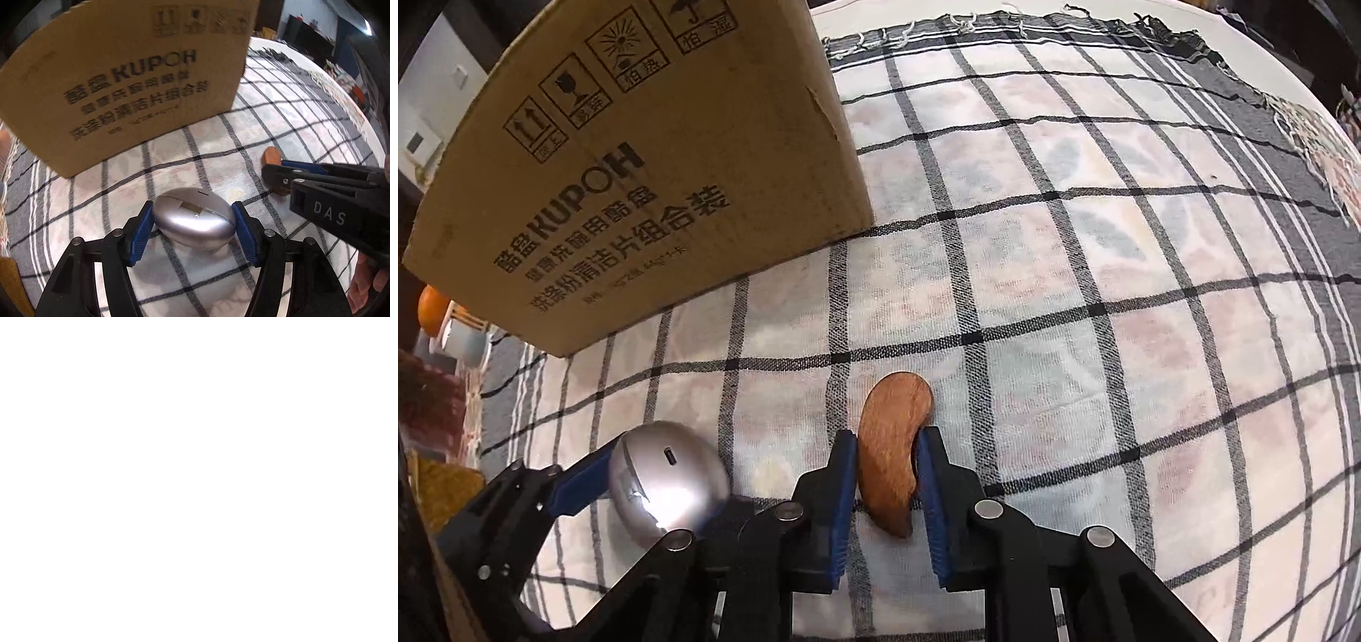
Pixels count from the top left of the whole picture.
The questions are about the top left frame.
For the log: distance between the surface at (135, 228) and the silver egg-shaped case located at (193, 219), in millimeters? 36 mm
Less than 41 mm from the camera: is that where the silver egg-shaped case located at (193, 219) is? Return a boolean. false
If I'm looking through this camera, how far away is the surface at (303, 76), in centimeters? 29.6 cm
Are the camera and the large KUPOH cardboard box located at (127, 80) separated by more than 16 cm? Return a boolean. false
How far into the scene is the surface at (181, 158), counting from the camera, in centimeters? 15.5 cm
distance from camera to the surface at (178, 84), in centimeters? 11.4 cm
